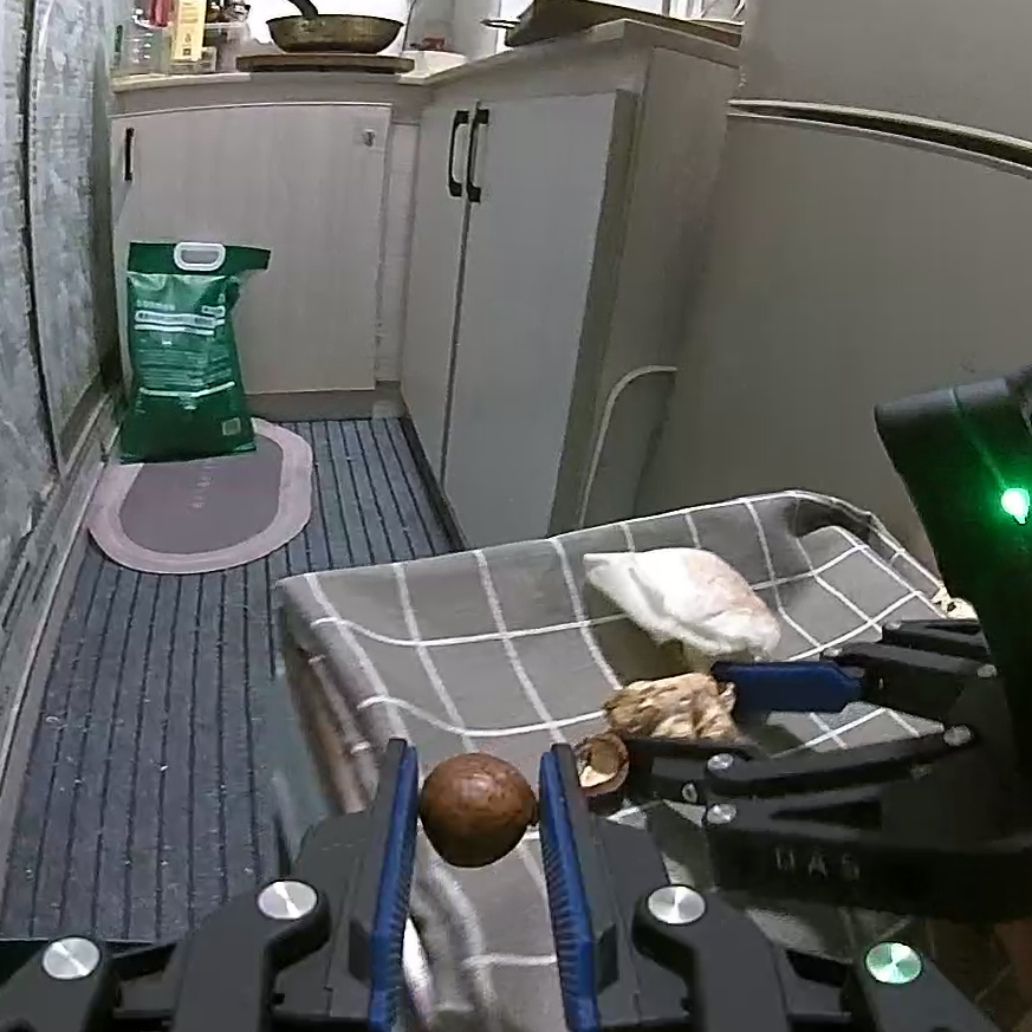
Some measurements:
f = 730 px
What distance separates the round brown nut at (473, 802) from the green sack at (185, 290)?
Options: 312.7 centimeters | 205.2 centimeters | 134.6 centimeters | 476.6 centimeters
134.6 centimeters
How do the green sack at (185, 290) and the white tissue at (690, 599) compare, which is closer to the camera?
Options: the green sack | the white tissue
the white tissue
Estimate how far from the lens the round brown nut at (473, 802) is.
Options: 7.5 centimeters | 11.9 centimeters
11.9 centimeters
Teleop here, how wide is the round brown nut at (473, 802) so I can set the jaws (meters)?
0.020 meters
